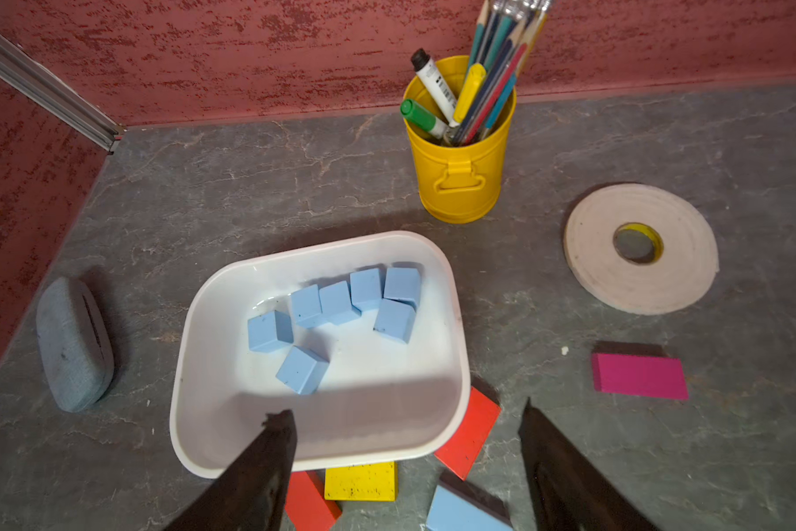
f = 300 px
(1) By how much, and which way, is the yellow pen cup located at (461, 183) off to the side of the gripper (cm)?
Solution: 4.8 cm right
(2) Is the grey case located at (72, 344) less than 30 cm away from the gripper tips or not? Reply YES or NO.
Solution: NO
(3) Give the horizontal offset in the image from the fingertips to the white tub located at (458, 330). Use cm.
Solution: 4.0 cm right
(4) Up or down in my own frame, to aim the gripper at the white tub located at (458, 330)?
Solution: down
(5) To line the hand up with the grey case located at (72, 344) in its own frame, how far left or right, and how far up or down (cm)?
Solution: 35.8 cm left and 13.0 cm down
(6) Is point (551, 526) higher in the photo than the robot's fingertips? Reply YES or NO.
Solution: NO
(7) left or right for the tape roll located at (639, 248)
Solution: right
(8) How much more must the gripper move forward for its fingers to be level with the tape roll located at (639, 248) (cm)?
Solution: 19.9 cm
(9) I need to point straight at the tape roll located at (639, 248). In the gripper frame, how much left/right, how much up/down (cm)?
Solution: 22.3 cm right and 3.0 cm down
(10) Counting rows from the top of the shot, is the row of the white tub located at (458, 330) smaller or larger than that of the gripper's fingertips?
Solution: smaller
